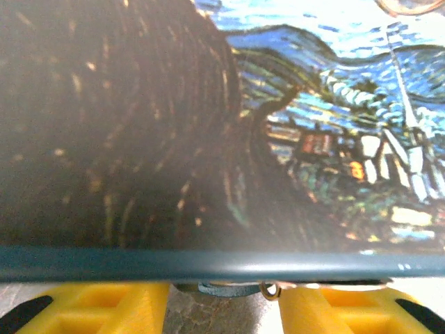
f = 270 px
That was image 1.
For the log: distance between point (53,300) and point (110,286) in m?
0.013 m
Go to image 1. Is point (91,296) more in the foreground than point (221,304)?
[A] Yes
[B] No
A
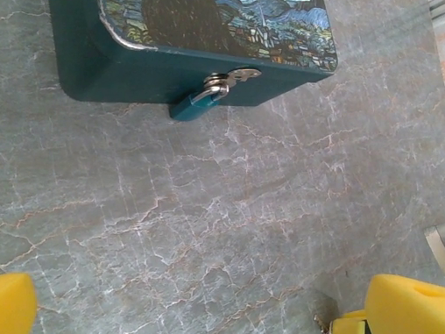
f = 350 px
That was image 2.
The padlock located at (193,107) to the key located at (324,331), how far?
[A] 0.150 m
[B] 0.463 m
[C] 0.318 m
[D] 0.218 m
D
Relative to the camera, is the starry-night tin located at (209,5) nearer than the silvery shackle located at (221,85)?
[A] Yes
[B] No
A
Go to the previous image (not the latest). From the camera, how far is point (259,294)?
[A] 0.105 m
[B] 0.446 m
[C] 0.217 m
A
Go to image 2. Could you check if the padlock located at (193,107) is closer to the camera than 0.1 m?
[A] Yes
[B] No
B
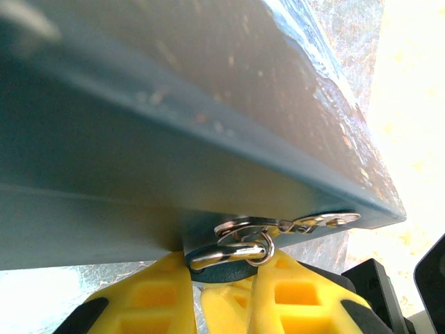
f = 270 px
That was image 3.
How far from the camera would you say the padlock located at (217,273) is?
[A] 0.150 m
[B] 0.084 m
B
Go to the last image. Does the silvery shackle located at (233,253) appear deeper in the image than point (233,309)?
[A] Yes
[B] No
B
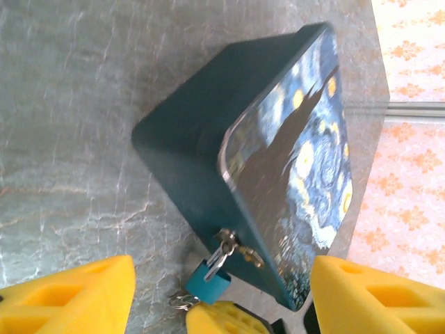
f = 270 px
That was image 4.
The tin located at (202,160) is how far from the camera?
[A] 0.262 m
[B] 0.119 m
B
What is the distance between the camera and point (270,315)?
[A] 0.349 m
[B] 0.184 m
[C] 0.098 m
A
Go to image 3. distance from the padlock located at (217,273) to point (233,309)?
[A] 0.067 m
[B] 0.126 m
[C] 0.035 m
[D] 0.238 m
C
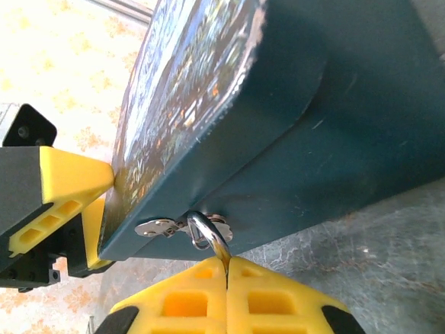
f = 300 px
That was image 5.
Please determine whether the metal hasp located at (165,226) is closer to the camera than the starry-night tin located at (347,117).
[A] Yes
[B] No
B
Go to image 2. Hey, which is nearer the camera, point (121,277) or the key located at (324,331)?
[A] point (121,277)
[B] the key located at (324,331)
A
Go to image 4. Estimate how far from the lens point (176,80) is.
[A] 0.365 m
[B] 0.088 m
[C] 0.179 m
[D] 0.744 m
C
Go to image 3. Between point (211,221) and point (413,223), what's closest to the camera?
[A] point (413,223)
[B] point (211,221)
B
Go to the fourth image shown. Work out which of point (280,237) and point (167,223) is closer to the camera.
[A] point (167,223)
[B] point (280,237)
B
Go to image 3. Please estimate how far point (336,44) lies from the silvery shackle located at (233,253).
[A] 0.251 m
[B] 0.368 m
B
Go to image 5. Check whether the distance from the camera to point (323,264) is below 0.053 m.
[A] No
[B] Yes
A
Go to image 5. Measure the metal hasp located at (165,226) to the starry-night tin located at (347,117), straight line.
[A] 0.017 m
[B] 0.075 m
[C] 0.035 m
B
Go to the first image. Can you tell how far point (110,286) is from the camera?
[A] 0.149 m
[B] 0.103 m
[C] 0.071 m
C
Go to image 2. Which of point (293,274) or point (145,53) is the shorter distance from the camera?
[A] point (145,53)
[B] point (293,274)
A
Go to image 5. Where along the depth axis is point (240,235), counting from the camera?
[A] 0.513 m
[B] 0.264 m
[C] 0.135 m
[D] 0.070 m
C
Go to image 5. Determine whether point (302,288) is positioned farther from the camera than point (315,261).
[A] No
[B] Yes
A
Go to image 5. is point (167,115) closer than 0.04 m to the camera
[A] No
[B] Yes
A
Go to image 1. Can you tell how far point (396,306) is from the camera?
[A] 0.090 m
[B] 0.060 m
B
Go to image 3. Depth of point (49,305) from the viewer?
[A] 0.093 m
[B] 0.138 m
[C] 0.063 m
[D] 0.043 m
B
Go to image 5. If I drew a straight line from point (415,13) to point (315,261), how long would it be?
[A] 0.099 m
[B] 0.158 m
A
